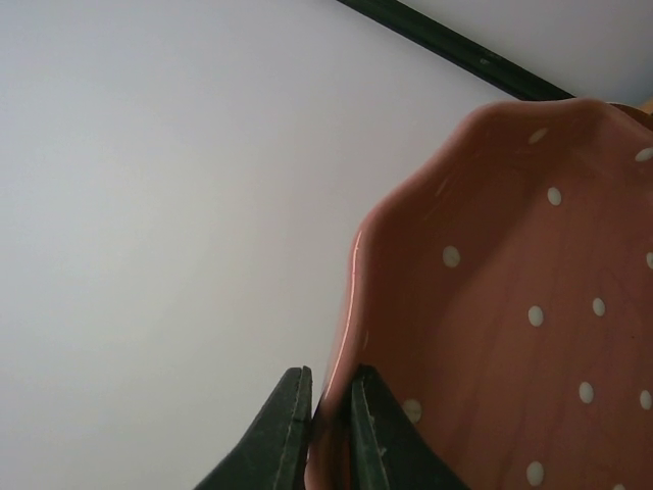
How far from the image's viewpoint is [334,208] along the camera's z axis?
0.580 meters

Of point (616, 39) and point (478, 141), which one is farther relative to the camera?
point (616, 39)

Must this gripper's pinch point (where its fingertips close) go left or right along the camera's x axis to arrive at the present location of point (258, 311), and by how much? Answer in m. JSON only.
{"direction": "left", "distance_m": 0.090}

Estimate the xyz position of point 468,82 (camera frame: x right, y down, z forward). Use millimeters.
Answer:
(231, -260, 630)

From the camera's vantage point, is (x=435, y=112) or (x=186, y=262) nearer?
(x=186, y=262)

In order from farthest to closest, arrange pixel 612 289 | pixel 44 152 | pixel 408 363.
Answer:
pixel 44 152
pixel 612 289
pixel 408 363

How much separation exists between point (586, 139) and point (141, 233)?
1.777ft

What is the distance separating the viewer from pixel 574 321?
0.468ft

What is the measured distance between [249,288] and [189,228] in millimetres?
122

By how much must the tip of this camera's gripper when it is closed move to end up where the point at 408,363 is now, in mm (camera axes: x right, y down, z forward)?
(25, 1, 26)

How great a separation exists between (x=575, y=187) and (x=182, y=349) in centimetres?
50.0

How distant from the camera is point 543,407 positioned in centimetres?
13.1

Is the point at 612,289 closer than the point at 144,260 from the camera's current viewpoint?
Yes

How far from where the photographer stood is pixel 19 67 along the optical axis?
0.599 meters

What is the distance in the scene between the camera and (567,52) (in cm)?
54.9

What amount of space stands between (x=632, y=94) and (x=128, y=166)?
72.2cm

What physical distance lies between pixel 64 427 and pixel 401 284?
1.860 feet

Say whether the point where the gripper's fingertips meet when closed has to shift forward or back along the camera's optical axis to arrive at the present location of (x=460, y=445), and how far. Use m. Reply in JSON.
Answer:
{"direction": "forward", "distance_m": 0.025}

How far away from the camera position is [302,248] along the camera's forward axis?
0.566m

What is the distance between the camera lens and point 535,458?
0.126 meters

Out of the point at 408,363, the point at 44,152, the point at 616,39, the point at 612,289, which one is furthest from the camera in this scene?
the point at 44,152

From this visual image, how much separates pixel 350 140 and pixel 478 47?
248mm

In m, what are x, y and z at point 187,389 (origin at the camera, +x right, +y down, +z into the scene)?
(-0.179, 0.189, 0.523)

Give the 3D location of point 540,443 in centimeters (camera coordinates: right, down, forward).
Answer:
(7.0, 6.4, 12.8)

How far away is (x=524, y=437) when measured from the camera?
0.416 ft

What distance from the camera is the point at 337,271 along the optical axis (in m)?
0.563

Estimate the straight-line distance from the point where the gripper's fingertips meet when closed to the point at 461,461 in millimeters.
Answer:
56
